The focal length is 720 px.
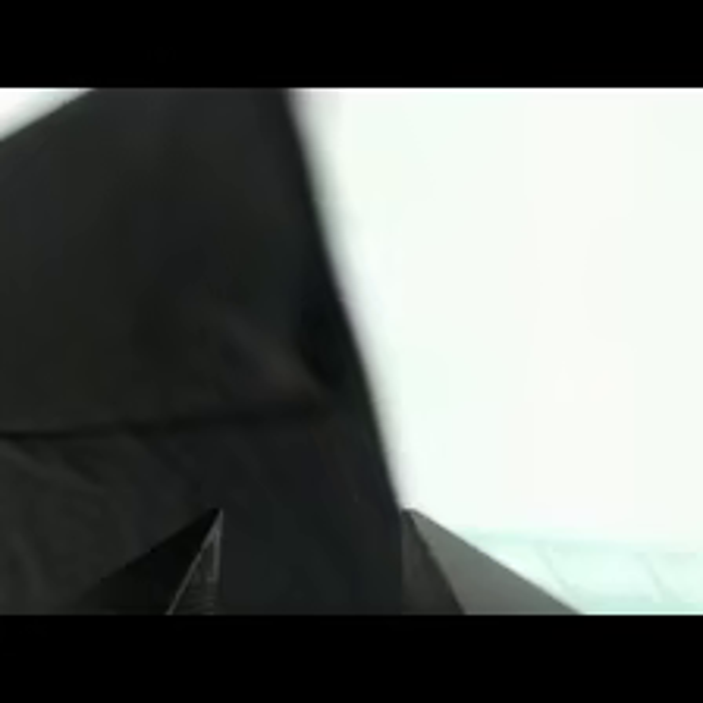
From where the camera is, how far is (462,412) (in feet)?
0.918

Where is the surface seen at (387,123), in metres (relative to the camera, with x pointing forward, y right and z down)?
(0.241, 0.028, -0.089)

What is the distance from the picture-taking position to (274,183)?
0.891 ft

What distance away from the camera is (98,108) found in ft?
0.961

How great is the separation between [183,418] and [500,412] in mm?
139

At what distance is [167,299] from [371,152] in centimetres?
11.0

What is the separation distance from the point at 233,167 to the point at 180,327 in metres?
0.072

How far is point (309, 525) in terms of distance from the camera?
321 mm

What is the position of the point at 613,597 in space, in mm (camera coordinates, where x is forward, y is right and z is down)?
(285, 122, 82)

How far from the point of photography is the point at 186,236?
29.5 cm

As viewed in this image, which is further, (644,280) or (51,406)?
(51,406)

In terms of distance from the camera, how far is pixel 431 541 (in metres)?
0.169

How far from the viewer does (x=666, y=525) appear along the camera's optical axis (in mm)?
259

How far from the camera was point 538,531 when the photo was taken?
287mm

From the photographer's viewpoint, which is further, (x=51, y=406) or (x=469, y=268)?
(x=51, y=406)

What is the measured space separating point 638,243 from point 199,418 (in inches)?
7.43

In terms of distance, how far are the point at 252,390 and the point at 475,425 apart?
0.094 m

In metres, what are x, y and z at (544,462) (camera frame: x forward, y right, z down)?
(0.273, 0.091, 0.027)

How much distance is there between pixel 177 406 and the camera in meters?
0.322

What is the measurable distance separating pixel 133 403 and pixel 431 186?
0.167m
